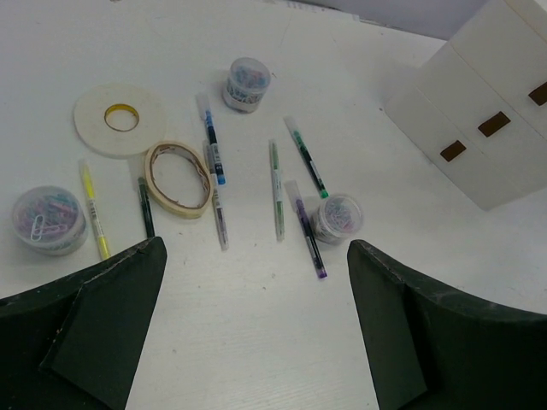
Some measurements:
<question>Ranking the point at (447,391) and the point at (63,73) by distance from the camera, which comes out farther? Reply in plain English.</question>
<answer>Of the two, the point at (447,391) and the point at (63,73), the farther is the point at (63,73).</answer>
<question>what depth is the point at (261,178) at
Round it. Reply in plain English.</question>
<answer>The point at (261,178) sits 47 centimetres from the camera.</answer>
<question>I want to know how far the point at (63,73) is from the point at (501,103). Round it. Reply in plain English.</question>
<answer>The estimated distance from the point at (501,103) to the point at (63,73) is 60 centimetres.</answer>
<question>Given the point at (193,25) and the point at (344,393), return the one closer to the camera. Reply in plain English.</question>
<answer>Checking the point at (193,25) against the point at (344,393), the one with less depth is the point at (344,393).</answer>
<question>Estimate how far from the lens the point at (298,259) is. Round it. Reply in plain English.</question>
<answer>The camera sees the point at (298,259) at a depth of 44 centimetres.</answer>
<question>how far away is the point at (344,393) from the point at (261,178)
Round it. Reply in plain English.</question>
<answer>The straight-line distance between the point at (261,178) and the point at (344,393) is 29 centimetres.</answer>
